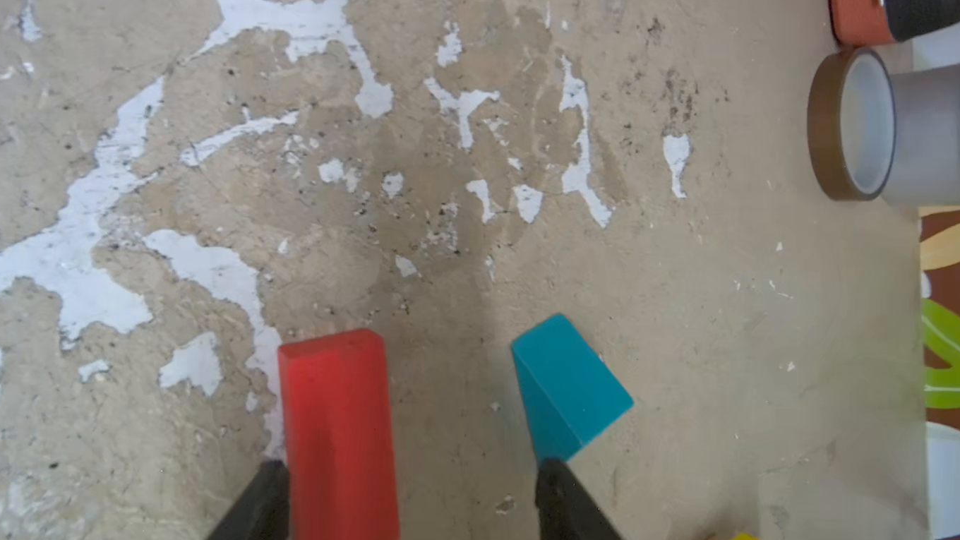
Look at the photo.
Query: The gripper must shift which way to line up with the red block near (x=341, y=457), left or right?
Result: The answer is left.
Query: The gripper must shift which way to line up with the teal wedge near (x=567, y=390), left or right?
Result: The answer is right.
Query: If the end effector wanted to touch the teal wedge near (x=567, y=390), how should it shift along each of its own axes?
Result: The gripper should go 6.0 cm right, 4.6 cm down and 6.9 cm forward.
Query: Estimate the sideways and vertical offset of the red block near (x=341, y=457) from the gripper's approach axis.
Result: Aligning the claw with the red block near (x=341, y=457) in gripper coordinates takes 1.9 cm left and 3.1 cm down.
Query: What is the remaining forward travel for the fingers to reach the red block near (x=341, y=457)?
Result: 3.1 cm ahead.
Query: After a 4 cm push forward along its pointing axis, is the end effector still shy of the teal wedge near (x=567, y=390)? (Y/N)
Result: Y
